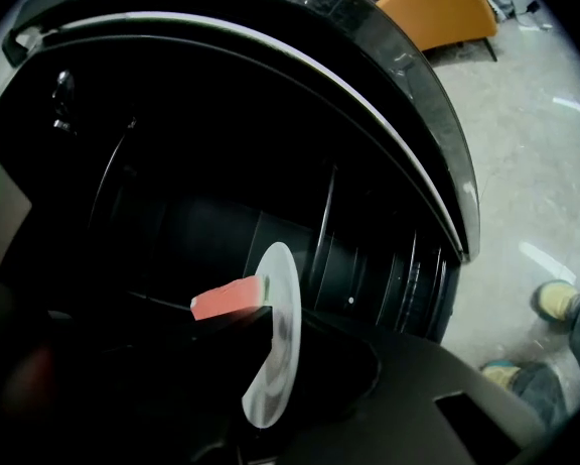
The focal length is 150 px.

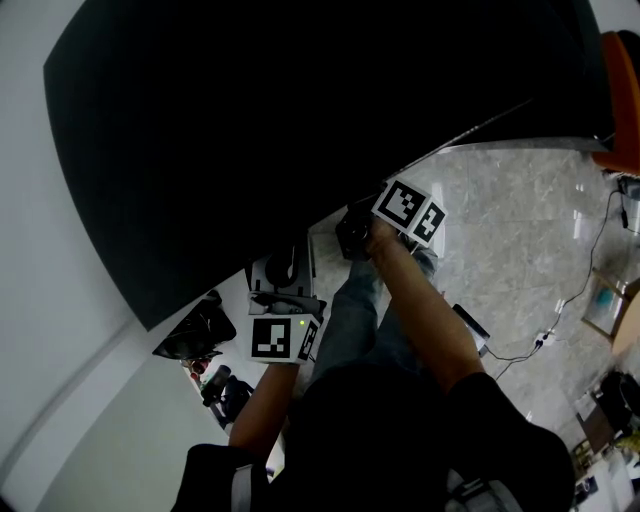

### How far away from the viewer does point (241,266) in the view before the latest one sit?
30.6 centimetres

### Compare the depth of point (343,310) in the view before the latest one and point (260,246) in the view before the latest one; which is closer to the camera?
Point (260,246) in the view before the latest one

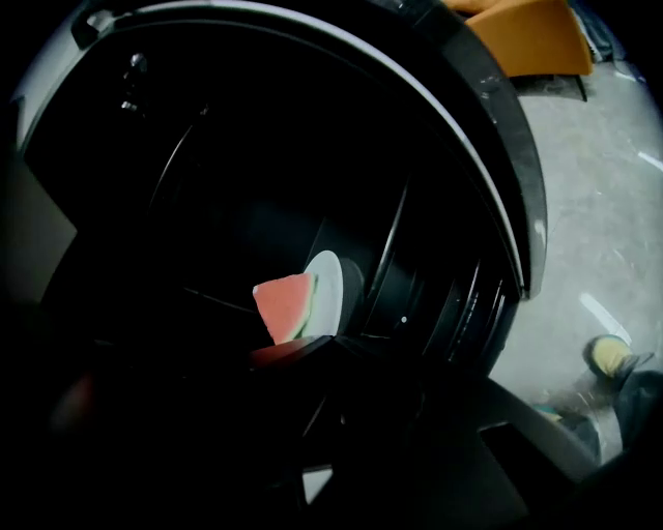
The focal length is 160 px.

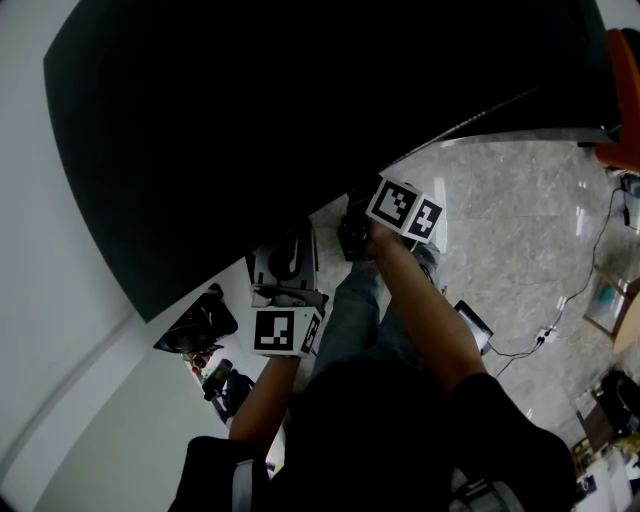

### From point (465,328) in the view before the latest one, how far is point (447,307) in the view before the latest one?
16.4 centimetres

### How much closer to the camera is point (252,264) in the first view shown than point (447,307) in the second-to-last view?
10.5 centimetres

